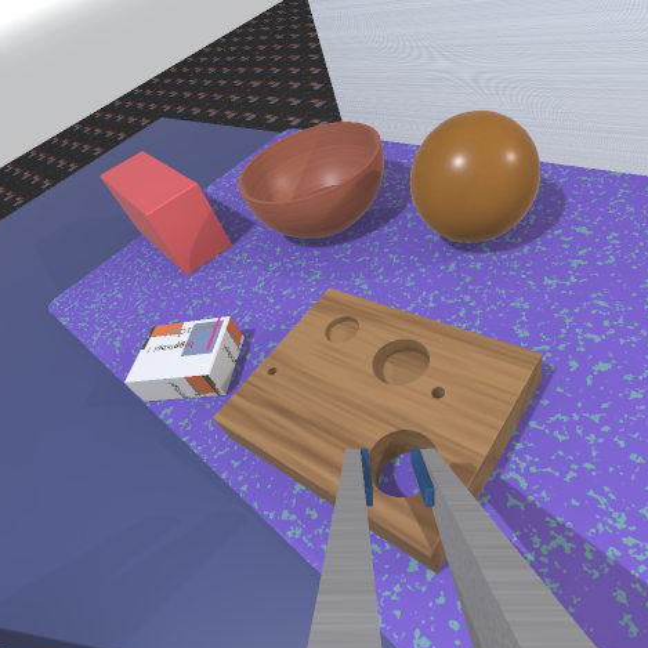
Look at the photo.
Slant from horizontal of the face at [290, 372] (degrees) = 0
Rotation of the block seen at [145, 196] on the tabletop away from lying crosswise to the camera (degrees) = 53
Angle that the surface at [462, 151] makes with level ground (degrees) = 36
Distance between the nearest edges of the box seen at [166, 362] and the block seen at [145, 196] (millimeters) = 67
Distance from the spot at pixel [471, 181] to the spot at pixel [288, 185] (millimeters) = 162
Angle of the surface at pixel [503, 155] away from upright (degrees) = 41
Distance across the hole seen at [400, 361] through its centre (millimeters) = 25
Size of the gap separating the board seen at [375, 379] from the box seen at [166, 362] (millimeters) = 21
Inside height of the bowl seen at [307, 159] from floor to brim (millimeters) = 37
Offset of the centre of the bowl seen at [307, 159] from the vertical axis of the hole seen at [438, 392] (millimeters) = 183
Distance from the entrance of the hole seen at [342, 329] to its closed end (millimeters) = 4
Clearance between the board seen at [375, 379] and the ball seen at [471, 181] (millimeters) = 54
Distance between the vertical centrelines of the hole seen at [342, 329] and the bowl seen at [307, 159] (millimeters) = 131
